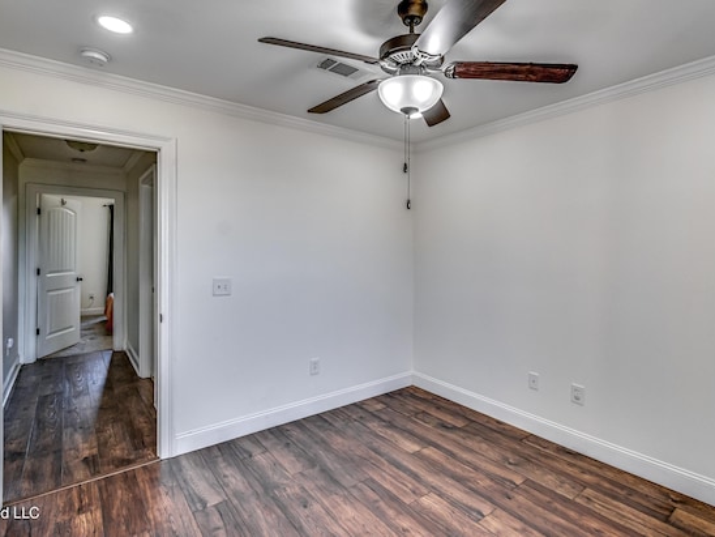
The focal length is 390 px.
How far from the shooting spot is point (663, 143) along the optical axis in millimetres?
2386

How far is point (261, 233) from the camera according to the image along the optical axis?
9.91 ft

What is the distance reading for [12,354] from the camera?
4.12 meters

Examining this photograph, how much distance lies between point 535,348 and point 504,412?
24.0 inches

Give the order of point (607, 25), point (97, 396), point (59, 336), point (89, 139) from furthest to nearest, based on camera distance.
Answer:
point (59, 336)
point (97, 396)
point (89, 139)
point (607, 25)

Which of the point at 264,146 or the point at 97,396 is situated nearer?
the point at 264,146

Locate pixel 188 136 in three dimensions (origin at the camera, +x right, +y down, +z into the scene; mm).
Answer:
(-1159, -902, 2674)

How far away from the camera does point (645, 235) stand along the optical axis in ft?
8.11

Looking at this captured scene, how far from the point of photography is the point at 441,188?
371 centimetres

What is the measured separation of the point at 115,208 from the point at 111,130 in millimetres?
3233

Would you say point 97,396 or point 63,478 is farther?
point 97,396

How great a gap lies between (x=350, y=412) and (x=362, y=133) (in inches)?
96.2

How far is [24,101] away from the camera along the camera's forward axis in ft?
6.96

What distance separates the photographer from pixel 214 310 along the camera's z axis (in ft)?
9.26

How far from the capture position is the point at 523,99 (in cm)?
272

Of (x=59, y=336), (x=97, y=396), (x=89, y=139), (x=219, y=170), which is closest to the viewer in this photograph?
(x=89, y=139)

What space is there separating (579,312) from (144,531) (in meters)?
2.91

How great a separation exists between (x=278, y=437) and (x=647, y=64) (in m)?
3.32

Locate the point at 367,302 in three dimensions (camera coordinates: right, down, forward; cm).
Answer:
(9, 32, 370)

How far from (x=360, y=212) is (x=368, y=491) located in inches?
88.2

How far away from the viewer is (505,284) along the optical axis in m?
3.22

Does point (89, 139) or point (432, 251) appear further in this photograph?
point (432, 251)

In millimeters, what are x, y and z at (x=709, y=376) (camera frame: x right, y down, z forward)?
(1954, 602, 2245)
